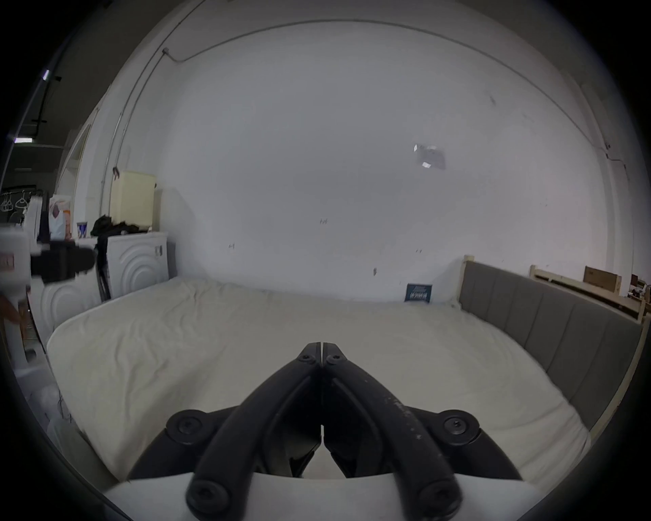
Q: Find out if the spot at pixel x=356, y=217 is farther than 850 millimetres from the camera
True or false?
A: True.
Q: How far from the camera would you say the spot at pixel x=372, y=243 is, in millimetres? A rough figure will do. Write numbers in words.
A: One thousand one hundred forty-nine millimetres.
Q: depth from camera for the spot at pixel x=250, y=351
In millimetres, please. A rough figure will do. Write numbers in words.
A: Five hundred thirty-nine millimetres.
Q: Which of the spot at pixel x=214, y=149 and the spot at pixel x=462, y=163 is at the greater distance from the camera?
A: The spot at pixel x=214, y=149.
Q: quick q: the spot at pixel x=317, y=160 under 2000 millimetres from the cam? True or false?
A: True.
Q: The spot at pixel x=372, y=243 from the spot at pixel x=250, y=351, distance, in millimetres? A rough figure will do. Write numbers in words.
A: Eight hundred ninety-five millimetres.
